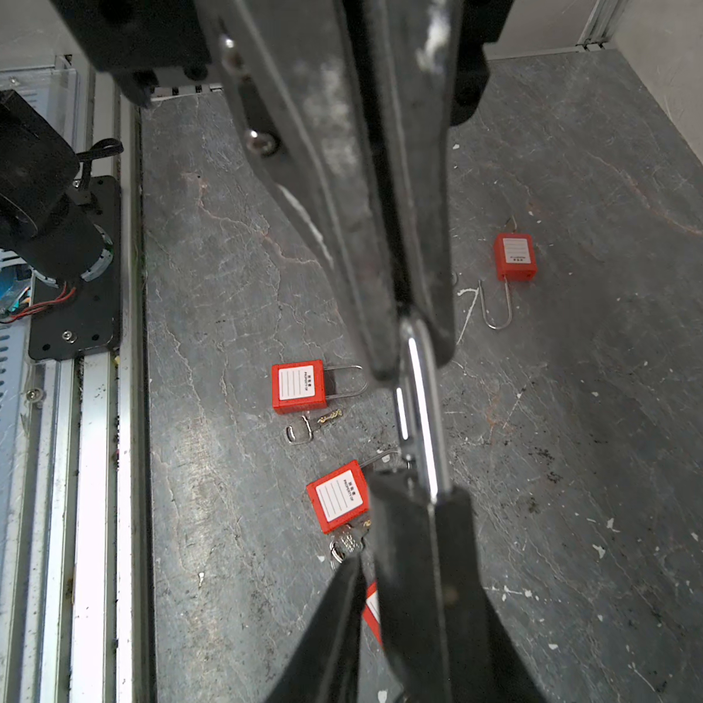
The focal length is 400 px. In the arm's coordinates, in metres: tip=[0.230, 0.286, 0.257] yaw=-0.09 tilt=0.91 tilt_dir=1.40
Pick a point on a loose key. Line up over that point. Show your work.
Loose key: at (319, 422)
Going straight down, the gripper lands at: (402, 577)
Gap right in the picture ≈ -0.049 m
Gap up in the picture ≈ 0.104 m
Picture right, in the arm's axes = (cos(yaw), sin(yaw)) = (cos(-0.09), sin(-0.09)) = (0.996, -0.090)
Picture up, in the arm's axes = (-sin(yaw), cos(yaw)) = (0.090, 0.996)
Move = gap right * picture right + gap up * picture up = -0.049 * (0.996, -0.090) + 0.104 * (0.090, 0.996) = (-0.039, 0.108) m
New position = tip + move = (0.230, 0.286) + (-0.039, 0.108) = (0.191, 0.394) m
Distance to move = sqrt((-0.039)^2 + 0.108^2) = 0.115 m
Lined up to begin with (within 0.02 m)? 0.115 >= 0.02, so no
